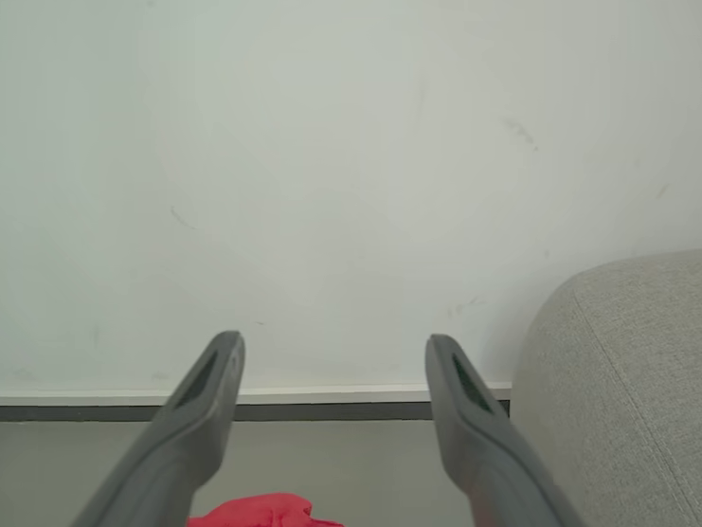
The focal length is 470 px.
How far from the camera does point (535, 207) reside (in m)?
0.566

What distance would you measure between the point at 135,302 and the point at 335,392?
1.115ft

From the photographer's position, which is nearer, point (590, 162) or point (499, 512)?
point (499, 512)

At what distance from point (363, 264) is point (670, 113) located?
0.380 meters

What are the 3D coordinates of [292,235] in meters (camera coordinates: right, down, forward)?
(-0.079, -0.036, 0.616)

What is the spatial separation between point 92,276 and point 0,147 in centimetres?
20.2

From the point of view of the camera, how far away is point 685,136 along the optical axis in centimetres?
51.3

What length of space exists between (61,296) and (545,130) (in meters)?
0.715

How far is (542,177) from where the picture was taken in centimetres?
55.0

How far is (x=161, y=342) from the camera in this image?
2.366 feet

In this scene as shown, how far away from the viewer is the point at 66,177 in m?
0.611

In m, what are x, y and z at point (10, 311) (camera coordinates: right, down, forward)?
(-0.557, 0.076, 0.725)

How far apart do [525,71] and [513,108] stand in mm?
37

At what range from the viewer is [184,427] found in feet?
0.257

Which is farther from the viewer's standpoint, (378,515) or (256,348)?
(256,348)

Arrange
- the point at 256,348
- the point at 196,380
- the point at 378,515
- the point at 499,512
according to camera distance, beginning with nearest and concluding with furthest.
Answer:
the point at 499,512 → the point at 196,380 → the point at 378,515 → the point at 256,348

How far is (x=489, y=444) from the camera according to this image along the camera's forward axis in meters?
0.075

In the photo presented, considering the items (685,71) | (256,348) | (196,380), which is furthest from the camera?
(256,348)

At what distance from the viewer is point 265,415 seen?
0.764 metres

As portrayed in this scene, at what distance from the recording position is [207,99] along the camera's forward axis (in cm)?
55.0

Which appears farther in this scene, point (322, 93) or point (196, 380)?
point (322, 93)

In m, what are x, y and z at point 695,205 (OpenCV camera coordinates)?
(0.401, -0.068, 0.544)

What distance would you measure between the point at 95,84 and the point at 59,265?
0.914 feet
